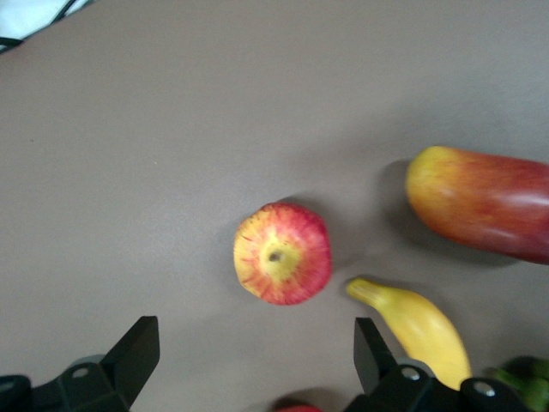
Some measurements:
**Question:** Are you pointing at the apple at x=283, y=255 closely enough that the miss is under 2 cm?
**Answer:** no

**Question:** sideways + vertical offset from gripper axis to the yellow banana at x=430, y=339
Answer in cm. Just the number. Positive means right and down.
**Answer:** 11.8, 3.5

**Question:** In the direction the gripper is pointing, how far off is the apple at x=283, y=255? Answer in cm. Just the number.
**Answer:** 5.2

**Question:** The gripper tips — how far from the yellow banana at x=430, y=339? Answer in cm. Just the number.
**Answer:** 13.9

